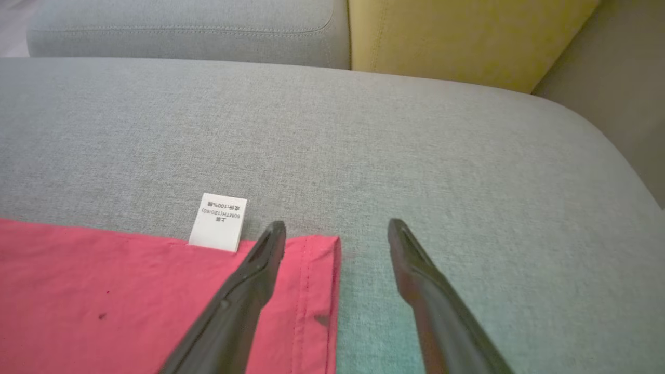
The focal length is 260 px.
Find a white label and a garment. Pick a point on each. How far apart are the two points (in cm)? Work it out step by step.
White label: pixel (218, 222), depth ~ 15.2 cm
Garment: pixel (130, 291), depth ~ 13.2 cm
Offset in the image plane ~ 5.2 cm
Depth offset = 15.2 - 13.2 = 2.0 cm
Total distance = sqrt(offset in the image plane**2 + depth offset**2) = sqrt(5.2**2 + 2.0**2) = 5.6 cm
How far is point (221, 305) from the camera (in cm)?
7.0
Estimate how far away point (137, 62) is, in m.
0.274
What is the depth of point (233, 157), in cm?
18.8
